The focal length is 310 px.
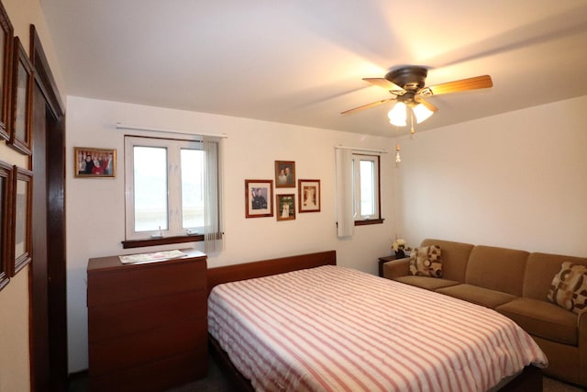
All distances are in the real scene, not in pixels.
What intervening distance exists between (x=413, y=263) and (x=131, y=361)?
3213 millimetres

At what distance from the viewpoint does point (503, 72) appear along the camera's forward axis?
2326mm

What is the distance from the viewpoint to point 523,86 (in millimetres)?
2648

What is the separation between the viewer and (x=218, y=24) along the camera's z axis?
5.31 ft

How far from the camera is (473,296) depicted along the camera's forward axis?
10.1 ft

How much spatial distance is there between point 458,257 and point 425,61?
2613 mm

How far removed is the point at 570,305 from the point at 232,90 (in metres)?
3.38

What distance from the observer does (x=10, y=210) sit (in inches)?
37.2

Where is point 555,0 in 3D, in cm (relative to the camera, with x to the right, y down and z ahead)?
(124, -92, 147)

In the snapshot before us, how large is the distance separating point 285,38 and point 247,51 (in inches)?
11.6

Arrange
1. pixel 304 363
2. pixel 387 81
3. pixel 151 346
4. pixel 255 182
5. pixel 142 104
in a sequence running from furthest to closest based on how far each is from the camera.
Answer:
pixel 255 182 → pixel 142 104 → pixel 151 346 → pixel 387 81 → pixel 304 363

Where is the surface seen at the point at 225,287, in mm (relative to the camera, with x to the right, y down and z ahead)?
(-654, 878, 2975)

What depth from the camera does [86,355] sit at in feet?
8.89

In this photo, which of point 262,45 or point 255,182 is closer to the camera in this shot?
point 262,45

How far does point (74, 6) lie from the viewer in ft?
4.75

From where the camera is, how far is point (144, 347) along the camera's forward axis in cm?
239

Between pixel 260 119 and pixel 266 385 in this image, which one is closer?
pixel 266 385

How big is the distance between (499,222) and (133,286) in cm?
389

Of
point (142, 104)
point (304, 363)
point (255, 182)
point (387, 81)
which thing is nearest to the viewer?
point (304, 363)

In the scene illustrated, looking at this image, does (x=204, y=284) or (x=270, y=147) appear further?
(x=270, y=147)

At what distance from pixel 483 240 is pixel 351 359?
2992 mm

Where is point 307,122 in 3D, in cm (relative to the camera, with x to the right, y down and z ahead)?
(17, -89, 376)

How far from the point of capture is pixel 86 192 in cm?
272
